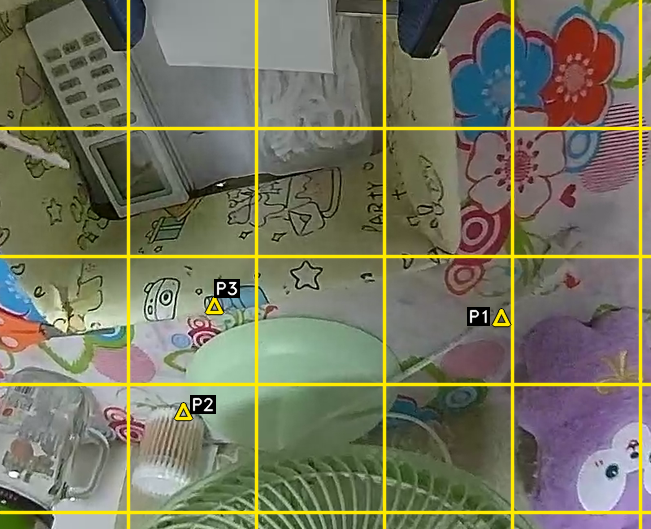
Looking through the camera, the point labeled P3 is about 21.2 cm away.
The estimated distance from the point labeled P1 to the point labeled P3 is 24.8 cm.
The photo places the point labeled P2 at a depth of 43.4 cm.
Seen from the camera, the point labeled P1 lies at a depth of 37.5 cm.
